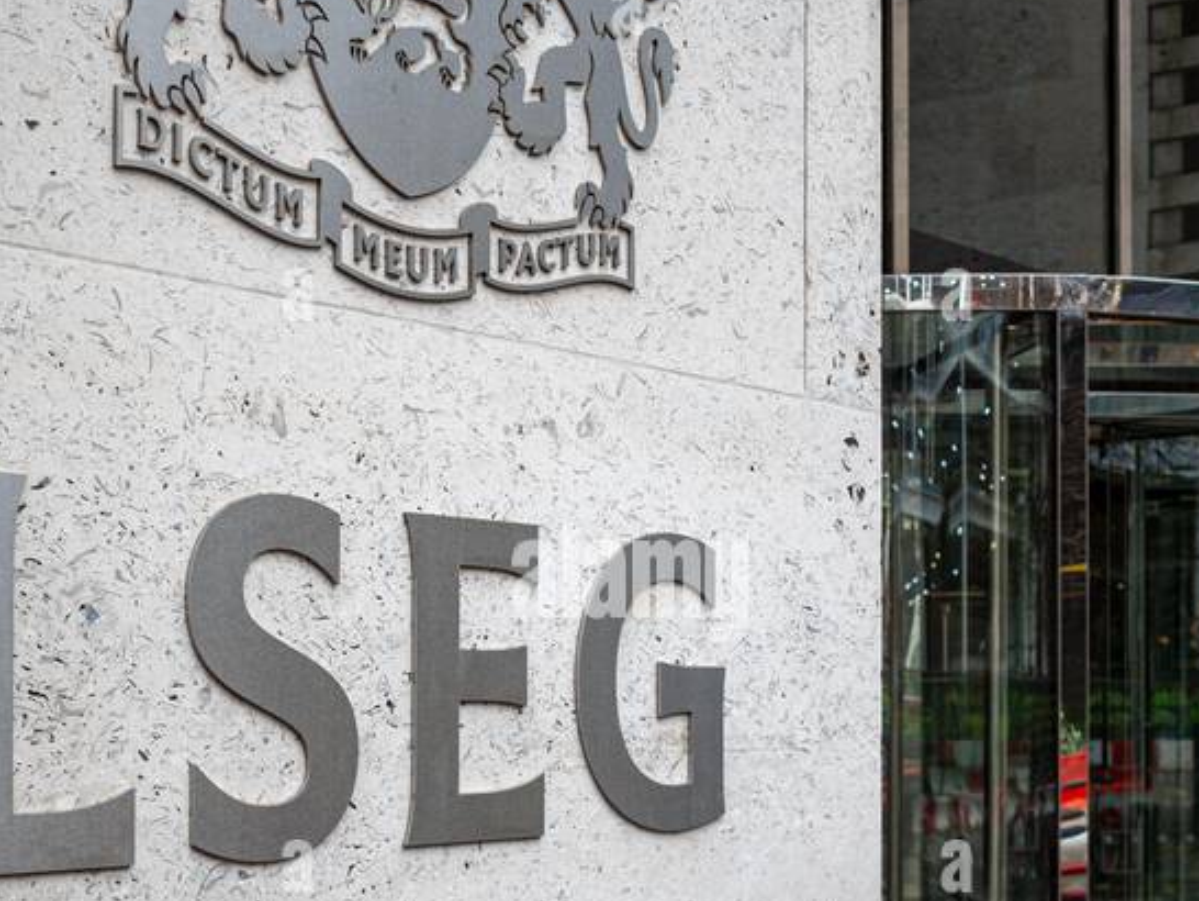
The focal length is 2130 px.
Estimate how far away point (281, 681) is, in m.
1.94
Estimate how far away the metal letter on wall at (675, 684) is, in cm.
241.2
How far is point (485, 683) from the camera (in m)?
2.14
